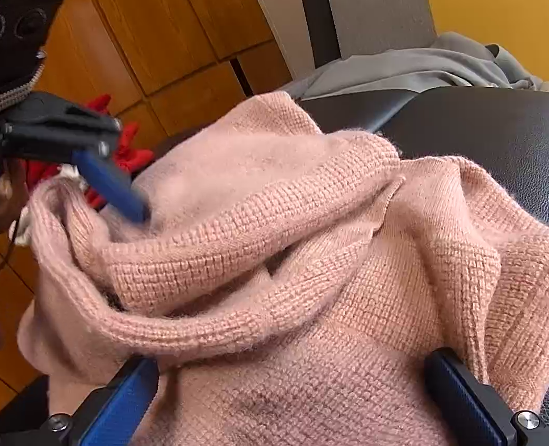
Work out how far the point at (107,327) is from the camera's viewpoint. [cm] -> 10.1 cm
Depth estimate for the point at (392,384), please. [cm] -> 9.4 cm
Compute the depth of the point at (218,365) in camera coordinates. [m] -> 0.111 m
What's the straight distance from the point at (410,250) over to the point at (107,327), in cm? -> 12.4 cm
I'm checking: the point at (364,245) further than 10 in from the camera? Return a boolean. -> false
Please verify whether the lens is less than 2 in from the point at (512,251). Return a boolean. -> false
